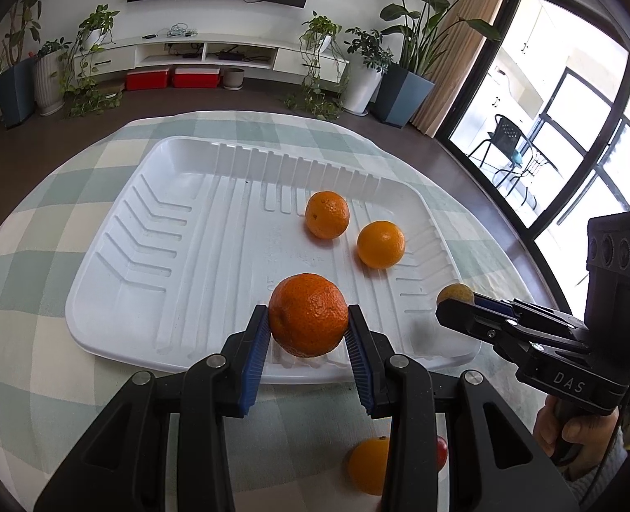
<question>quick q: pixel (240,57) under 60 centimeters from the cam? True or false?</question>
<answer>False.</answer>
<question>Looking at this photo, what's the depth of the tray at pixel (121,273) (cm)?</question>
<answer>13.0 centimeters.</answer>
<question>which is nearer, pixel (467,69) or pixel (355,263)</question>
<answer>Pixel (355,263).</answer>
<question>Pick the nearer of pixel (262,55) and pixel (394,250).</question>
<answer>Pixel (394,250).</answer>
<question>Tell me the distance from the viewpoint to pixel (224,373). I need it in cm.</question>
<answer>7.4 centimeters.</answer>
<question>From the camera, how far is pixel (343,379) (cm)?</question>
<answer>11.8 centimeters.</answer>
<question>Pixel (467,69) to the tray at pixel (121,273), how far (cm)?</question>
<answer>265.8 centimeters.</answer>
